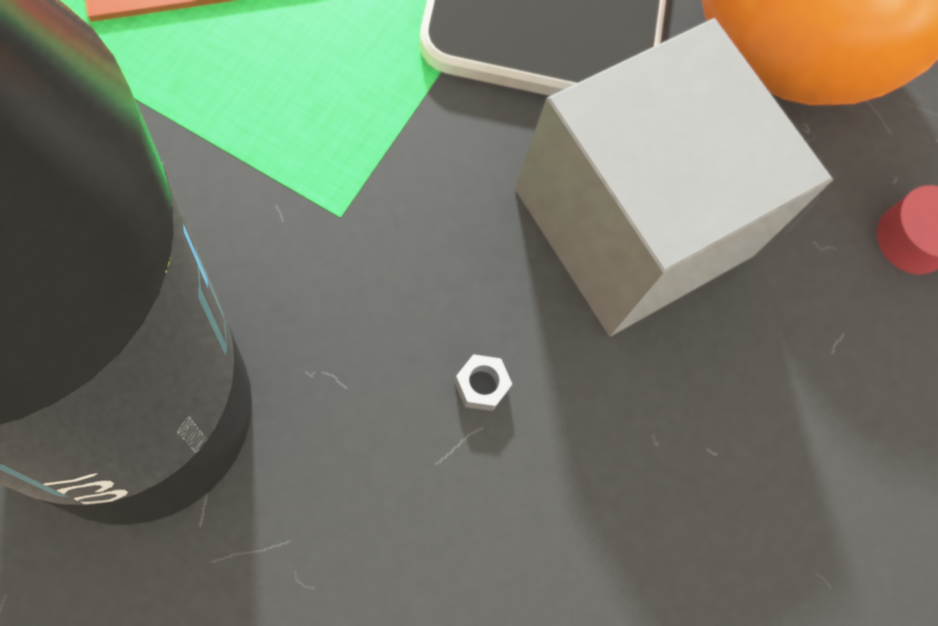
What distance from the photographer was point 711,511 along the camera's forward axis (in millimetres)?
258

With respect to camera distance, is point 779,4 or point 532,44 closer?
point 779,4

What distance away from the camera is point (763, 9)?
0.839ft

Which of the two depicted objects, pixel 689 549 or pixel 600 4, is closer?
pixel 689 549

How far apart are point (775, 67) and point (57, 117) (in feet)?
0.690

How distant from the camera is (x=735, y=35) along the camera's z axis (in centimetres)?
26.9

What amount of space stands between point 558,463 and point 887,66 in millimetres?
138

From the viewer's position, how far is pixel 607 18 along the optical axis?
0.294m

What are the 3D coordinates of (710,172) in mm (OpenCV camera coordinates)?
(58, -34, 231)

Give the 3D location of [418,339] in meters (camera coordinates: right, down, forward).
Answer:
(-0.014, 0.007, 0.264)

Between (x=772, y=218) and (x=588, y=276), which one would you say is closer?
(x=772, y=218)

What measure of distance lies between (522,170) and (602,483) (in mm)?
88

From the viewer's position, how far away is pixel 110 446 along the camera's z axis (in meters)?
0.166

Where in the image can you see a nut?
[489, 368]

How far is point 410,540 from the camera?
247 millimetres

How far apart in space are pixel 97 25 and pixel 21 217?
0.663 ft

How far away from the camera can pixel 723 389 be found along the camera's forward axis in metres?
0.269

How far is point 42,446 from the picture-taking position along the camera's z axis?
0.150m
